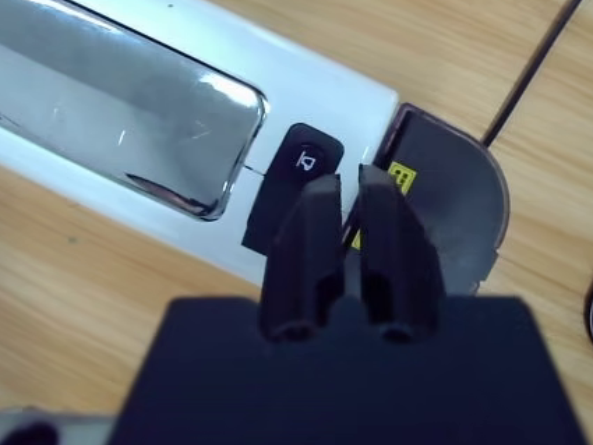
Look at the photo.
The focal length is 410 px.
<question>Estimate depth: the chrome lever plate at 57,83.
(A) 17.0 inches
(B) 10.0 inches
(C) 5.9 inches
(D) 28.8 inches</question>
<answer>C</answer>
<question>So is the black button at 309,159 further from the camera than 4 inches, would you say?
(A) No
(B) Yes</question>
<answer>B</answer>
<question>How distant is the black button at 309,159 from the chrome lever plate at 57,83?
(A) 3.6 inches
(B) 1.9 inches</question>
<answer>A</answer>
<question>Which one's further back, the spot at pixel 588,380 or the spot at pixel 285,63?
(A) the spot at pixel 285,63
(B) the spot at pixel 588,380</question>
<answer>B</answer>
<question>Estimate the camera's range to the spot at pixel 564,21.
(A) 24.5 inches
(B) 12.2 inches
(C) 6.1 inches</question>
<answer>B</answer>
<question>How far into the scene is the spot at pixel 219,165, counting from the camera?
(A) 15.1 inches
(B) 3.5 inches
(C) 5.7 inches
(D) 9.3 inches</question>
<answer>C</answer>
<question>Estimate how far from the lens the spot at pixel 264,71 is.
(A) 5.7 inches
(B) 11.9 inches
(C) 2.8 inches</question>
<answer>A</answer>
